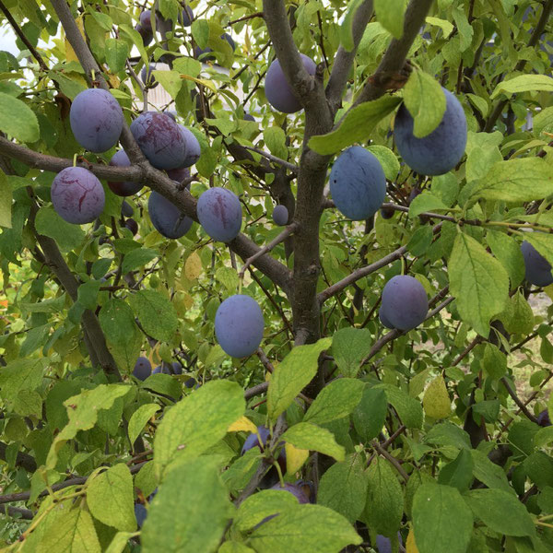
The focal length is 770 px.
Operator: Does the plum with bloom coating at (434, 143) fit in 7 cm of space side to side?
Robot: yep
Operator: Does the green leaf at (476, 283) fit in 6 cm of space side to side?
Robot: yep
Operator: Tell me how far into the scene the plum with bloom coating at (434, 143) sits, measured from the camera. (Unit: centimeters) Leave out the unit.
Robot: 46.5
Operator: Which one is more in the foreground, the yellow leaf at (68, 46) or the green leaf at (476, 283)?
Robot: green leaf
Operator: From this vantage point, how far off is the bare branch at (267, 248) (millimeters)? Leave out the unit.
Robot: 538
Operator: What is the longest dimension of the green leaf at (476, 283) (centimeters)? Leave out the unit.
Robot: 6.2
